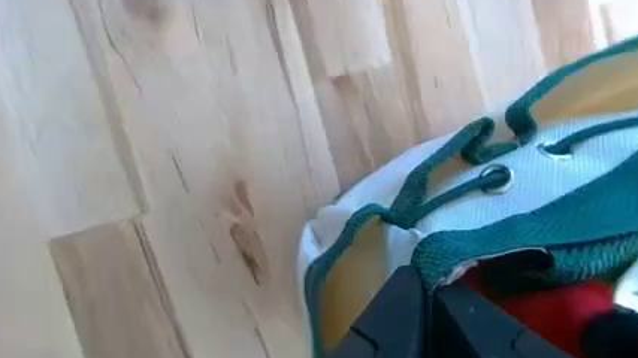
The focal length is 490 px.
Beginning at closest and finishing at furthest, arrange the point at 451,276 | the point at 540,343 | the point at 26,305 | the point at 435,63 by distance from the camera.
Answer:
the point at 540,343 < the point at 451,276 < the point at 26,305 < the point at 435,63

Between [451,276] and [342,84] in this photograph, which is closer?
[451,276]

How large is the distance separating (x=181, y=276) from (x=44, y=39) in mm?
121

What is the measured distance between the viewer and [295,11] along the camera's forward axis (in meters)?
0.247

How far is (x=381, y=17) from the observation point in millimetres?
252

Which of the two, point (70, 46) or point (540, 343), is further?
point (70, 46)

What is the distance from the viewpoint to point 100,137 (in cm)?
23.4

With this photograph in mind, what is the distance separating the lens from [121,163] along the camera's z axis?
0.235 m

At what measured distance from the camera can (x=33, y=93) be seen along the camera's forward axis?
0.231 m

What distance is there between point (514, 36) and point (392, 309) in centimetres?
23.1

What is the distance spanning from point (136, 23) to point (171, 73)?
2.7 centimetres

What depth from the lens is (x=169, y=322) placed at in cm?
23.5

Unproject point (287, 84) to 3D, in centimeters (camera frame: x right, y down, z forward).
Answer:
(-1.4, -4.7, 24.5)

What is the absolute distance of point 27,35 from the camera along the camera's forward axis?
9.13 inches

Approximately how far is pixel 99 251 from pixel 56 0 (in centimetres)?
11.3

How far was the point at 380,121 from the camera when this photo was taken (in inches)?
9.86

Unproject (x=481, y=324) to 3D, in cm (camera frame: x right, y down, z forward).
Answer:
(2.5, 2.3, 7.2)

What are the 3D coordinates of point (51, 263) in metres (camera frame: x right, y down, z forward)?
(-0.117, 0.038, 0.230)

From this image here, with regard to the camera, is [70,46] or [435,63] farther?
[435,63]

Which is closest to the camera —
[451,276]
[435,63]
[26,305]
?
[451,276]

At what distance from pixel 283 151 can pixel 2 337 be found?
0.483ft

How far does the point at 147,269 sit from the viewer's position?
0.769ft

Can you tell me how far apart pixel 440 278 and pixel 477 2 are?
213 mm
